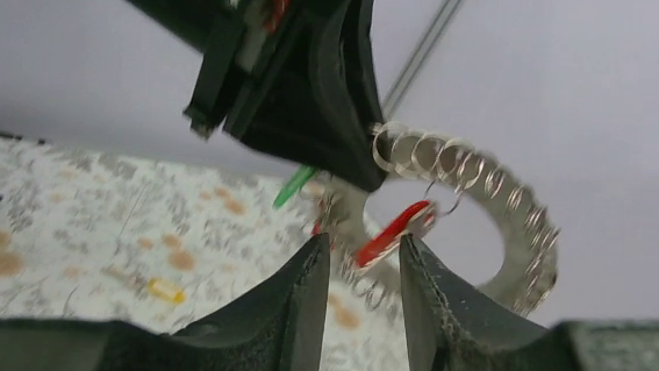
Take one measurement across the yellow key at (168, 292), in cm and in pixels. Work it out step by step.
Physical span ≈ 4.9 cm
Opposite edges: (149, 283), (183, 300)
Span in pixels = √((183 - 149)² + (300 - 283)²) = 38 px
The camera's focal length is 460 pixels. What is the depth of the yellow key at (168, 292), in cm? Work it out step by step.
Depth = focal length × physical span / span in pixels = 460 × 4.9 / 38 = 59.3 cm
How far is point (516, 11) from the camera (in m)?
0.87
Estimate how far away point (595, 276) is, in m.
0.71
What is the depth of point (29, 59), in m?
0.68
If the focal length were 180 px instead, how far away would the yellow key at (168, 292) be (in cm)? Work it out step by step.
Depth = focal length × physical span / span in pixels = 180 × 4.9 / 38 = 23.2 cm
